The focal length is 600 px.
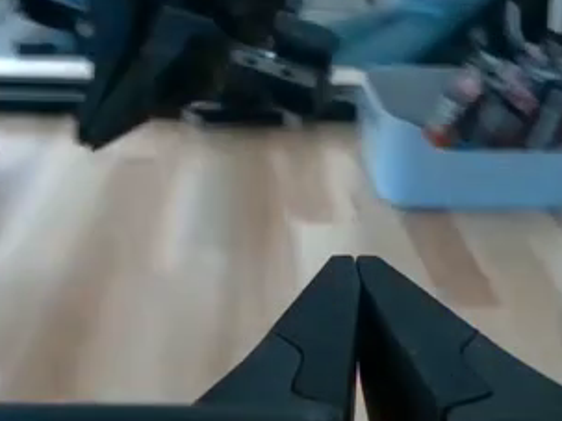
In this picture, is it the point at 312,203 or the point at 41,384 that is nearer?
the point at 41,384

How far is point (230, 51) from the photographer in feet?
1.01

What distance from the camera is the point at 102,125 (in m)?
0.27

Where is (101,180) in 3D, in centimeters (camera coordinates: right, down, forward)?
(-15.8, -2.7, 53.6)

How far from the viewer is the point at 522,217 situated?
50.4 centimetres

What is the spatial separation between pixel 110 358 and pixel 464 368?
31.9cm

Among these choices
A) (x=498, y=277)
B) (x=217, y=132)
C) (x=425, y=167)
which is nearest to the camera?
(x=498, y=277)

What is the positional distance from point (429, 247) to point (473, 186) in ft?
0.25

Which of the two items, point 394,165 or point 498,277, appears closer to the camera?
point 498,277

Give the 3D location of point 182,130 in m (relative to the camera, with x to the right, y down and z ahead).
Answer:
(-0.103, -0.084, 0.634)

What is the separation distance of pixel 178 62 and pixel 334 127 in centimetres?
37.8

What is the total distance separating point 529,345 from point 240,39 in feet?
0.84

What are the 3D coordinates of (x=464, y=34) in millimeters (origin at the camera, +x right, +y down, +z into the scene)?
(191, -183, 609)

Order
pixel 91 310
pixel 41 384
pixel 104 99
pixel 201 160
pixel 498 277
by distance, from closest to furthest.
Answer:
pixel 104 99 → pixel 41 384 → pixel 91 310 → pixel 498 277 → pixel 201 160

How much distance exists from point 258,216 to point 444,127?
0.17m

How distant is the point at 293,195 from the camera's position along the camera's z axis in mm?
525

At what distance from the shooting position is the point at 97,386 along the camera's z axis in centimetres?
33.7

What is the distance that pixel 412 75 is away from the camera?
1.880 feet

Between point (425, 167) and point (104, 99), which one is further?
point (425, 167)

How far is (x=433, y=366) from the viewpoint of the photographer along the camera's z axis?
6.7cm

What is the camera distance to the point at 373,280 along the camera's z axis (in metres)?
0.09

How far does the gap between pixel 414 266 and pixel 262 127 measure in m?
0.27

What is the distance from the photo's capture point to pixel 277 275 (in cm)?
42.8
